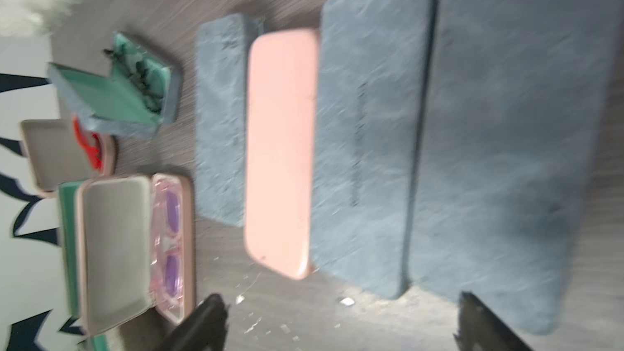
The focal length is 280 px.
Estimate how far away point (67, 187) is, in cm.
35.3
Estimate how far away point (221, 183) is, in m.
0.25
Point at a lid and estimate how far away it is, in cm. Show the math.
Pixel: (126, 269)
Opposite edges: (133, 175), (138, 315)
Size in pixels = √((138 − 133)² + (315 − 175)²) = 140 px
Physical size ≈ 17.4 cm
Distance from the camera = focal length × physical size / size in pixels = 280 × 17.4 / 140 = 34.8 cm
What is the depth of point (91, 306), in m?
0.32
